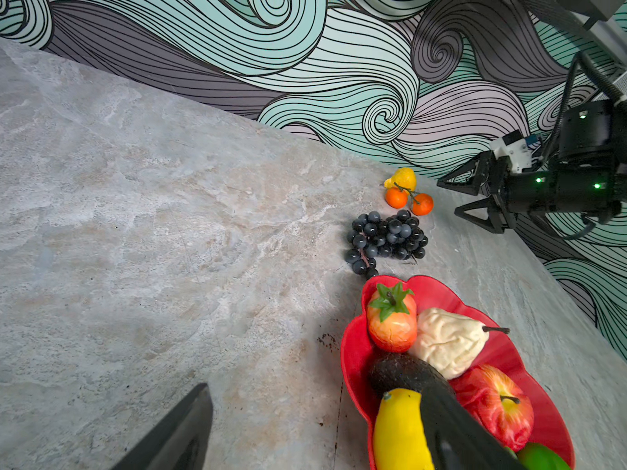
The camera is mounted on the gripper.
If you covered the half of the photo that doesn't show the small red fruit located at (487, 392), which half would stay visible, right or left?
Right

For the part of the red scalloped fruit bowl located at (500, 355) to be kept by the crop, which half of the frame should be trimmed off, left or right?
Left

